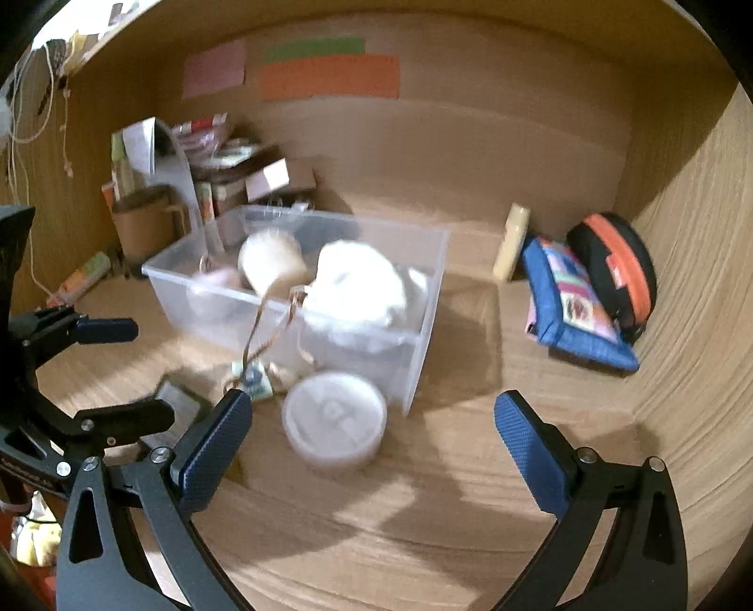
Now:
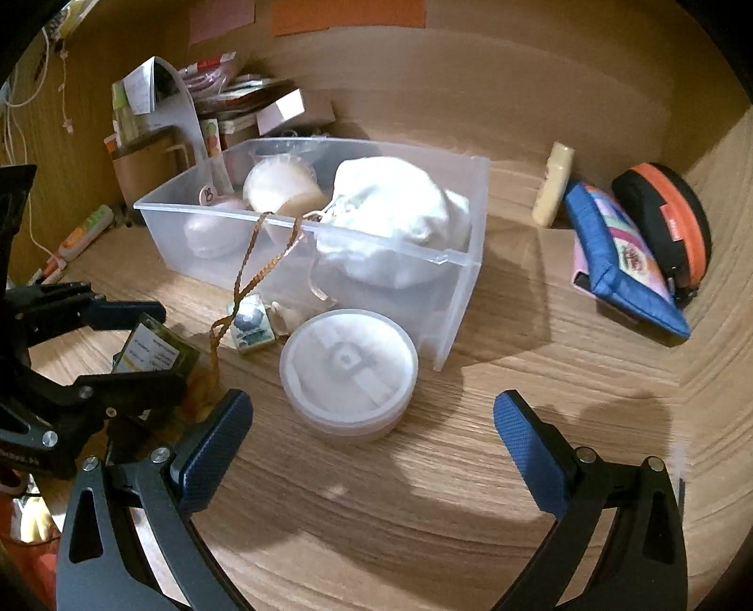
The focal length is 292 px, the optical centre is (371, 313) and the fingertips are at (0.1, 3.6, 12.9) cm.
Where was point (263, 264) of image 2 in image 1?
[266, 337]
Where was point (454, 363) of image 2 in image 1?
[417, 409]
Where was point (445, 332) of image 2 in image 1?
[408, 388]
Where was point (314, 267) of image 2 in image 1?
[302, 334]
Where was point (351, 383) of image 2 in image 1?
[337, 428]
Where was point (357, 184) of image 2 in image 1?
[335, 268]
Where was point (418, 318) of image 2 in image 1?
[387, 377]
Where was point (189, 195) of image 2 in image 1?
[189, 262]
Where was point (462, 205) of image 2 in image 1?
[422, 284]
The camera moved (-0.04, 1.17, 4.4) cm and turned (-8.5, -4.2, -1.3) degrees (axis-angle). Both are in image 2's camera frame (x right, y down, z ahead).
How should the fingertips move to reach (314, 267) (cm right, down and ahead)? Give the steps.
Same point in image 1: (302, 334)
Lens distortion: too large to triangulate
Depth ≈ 14.5 cm
Right of the camera = (x − centre x) × depth ÷ focal length = (314 − 371) × 14.5 ÷ 292 = -2.8 cm
Down from the camera = (y − centre y) × depth ÷ focal length = (267 − 313) × 14.5 ÷ 292 = -2.3 cm
From the fingertips = (right, down, depth) − fingertips = (-2.8, -2.3, 14.5) − (0.1, 3.6, 12.9) = (-2.9, -5.9, 1.6) cm
Would closing now pinch that exact spot? no
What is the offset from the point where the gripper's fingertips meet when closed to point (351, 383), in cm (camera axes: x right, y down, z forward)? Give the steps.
Same point in image 1: (337, 428)
Lens distortion: small
With the camera's turn undone = (337, 428) rotated by (8.5, 4.2, 1.3) degrees = (358, 379)
Disparity in x = 358 − 351 = 7 px, too small to triangulate
Depth ≈ 12.5 cm
Right of the camera = (x − centre x) × depth ÷ focal length = (351 − 371) × 12.5 ÷ 292 = -0.9 cm
Down from the camera = (y − centre y) × depth ÷ focal length = (383 − 313) × 12.5 ÷ 292 = 3.0 cm
From the fingertips = (right, down, depth) − fingertips = (-0.9, 3.0, 12.5) − (0.1, 3.6, 12.9) = (-1.0, -0.6, -0.4) cm
Would closing now pinch that exact spot? yes
